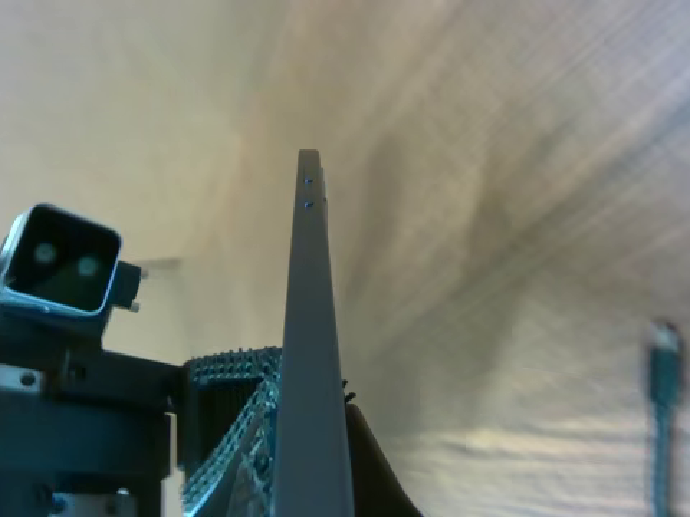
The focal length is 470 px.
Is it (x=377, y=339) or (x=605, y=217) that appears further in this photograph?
(x=377, y=339)

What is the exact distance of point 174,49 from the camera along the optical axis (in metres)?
0.421

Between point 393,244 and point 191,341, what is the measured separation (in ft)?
2.403

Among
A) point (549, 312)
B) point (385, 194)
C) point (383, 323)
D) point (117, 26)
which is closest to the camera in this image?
point (549, 312)

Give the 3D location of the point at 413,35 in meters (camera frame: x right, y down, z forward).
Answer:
(0.041, -0.135, 0.283)

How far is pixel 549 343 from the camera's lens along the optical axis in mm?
228

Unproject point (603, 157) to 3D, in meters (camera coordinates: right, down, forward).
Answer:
(0.106, -0.042, 0.196)

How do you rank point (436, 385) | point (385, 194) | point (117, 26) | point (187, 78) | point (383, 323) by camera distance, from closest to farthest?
point (436, 385) < point (385, 194) < point (383, 323) < point (117, 26) < point (187, 78)

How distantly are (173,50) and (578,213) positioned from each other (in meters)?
0.379

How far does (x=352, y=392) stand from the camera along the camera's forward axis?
0.397m

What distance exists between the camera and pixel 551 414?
0.232m

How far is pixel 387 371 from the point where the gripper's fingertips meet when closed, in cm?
26.2

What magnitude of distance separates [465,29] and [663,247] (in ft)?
0.481

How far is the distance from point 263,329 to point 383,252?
10.99 inches

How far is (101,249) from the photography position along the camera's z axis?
20.9 centimetres

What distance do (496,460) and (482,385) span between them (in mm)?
42

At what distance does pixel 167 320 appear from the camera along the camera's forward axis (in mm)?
955

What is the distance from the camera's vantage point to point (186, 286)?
936 mm

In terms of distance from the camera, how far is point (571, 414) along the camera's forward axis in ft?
0.732

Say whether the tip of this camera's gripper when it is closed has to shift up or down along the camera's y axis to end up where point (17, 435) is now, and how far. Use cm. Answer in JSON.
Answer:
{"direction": "down", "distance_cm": 2.8}

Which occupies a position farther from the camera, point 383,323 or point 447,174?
point 383,323

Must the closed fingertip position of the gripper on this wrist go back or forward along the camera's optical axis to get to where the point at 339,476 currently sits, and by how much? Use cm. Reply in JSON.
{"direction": "back", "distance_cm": 3.4}

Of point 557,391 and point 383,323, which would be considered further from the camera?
point 383,323

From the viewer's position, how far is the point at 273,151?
0.477 metres

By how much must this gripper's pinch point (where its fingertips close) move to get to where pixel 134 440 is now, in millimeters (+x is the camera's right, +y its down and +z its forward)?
(-82, 40, 92)

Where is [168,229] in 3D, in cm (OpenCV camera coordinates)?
(-28.8, -4.8, 74.8)

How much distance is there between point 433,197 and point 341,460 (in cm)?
23.9
